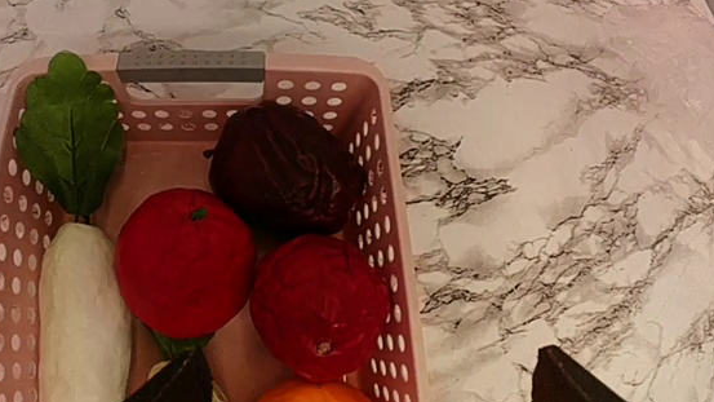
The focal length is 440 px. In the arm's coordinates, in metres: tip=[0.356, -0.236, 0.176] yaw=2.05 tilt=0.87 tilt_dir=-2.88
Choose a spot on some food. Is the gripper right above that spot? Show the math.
Food: pixel (319, 305)
Where the gripper would land: (319, 355)
Gap right in the picture: about -0.001 m
Gap up in the picture: about 0.022 m
Picture right, in the arm's axes = (cos(yaw), sin(yaw)) = (cos(2.05), sin(2.05)) = (-0.461, 0.887)
Picture up, in the arm's axes = (-sin(yaw), cos(yaw)) = (-0.887, -0.461)
Move = gap right * picture right + gap up * picture up = -0.001 * (-0.461, 0.887) + 0.022 * (-0.887, -0.461) = (-0.019, -0.011) m
Target = tip + move = (0.356, -0.236) + (-0.019, -0.011) = (0.337, -0.247) m
Length of the move = sqrt((-0.019)^2 + (-0.011)^2) = 0.022 m
Lined up (within 0.02 m)? 0.022 >= 0.02, so no
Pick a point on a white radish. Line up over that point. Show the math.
White radish: pixel (83, 314)
Where the gripper would land: (319, 355)
Gap right in the picture: about -0.117 m
Gap up in the picture: about 0.009 m
Picture right, in the arm's axes = (cos(yaw), sin(yaw)) = (cos(2.05), sin(2.05)) = (-0.461, 0.887)
Picture up, in the arm's axes = (-sin(yaw), cos(yaw)) = (-0.887, -0.461)
Move = gap right * picture right + gap up * picture up = -0.117 * (-0.461, 0.887) + 0.009 * (-0.887, -0.461) = (0.046, -0.108) m
Target = tip + move = (0.356, -0.236) + (0.046, -0.108) = (0.402, -0.344) m
Length of the move = sqrt(0.046^2 + (-0.108)^2) = 0.117 m
Already lined up (within 0.02 m)? 0.117 >= 0.02, so no
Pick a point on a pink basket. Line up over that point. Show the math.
Pink basket: pixel (341, 89)
Where the gripper would land: (319, 355)
Gap right in the picture: about 0.011 m
Gap up in the picture: about 0.138 m
Picture right, in the arm's axes = (cos(yaw), sin(yaw)) = (cos(2.05), sin(2.05)) = (-0.461, 0.887)
Picture up, in the arm's axes = (-sin(yaw), cos(yaw)) = (-0.887, -0.461)
Move = gap right * picture right + gap up * picture up = 0.011 * (-0.461, 0.887) + 0.138 * (-0.887, -0.461) = (-0.127, -0.054) m
Target = tip + move = (0.356, -0.236) + (-0.127, -0.054) = (0.229, -0.290) m
Length of the move = sqrt((-0.127)^2 + (-0.054)^2) = 0.138 m
Already lined up (within 0.02 m)? 0.138 >= 0.02, so no
